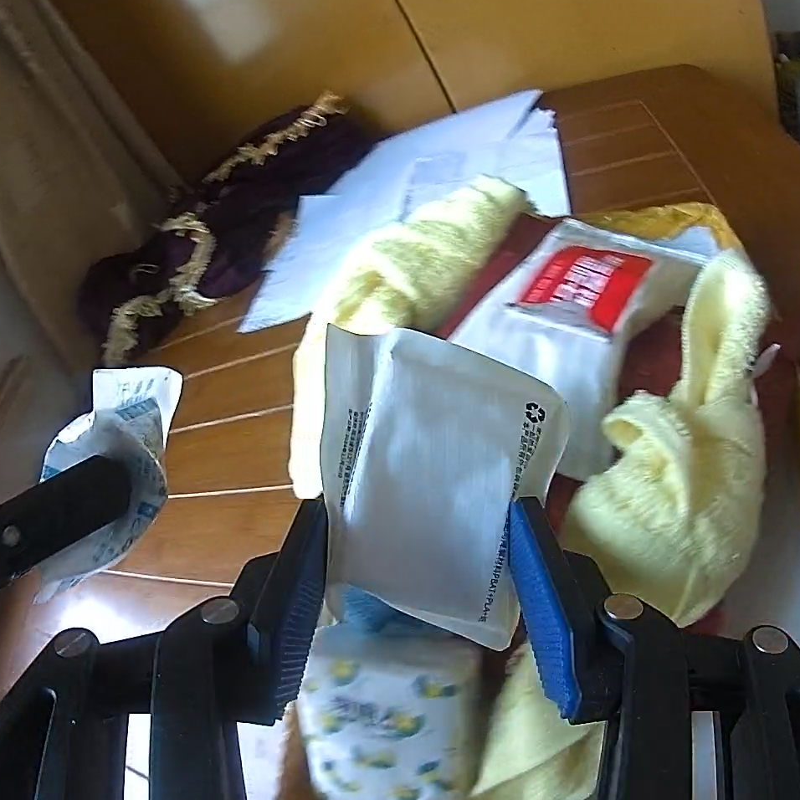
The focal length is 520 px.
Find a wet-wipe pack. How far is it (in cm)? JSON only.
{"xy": [437, 435], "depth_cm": 12.5}
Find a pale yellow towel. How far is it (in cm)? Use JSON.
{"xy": [409, 272], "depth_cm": 22.7}
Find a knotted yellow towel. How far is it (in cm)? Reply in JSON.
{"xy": [669, 521], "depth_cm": 10.6}
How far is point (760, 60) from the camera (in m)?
0.446
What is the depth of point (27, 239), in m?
0.425
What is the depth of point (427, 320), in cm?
23.1
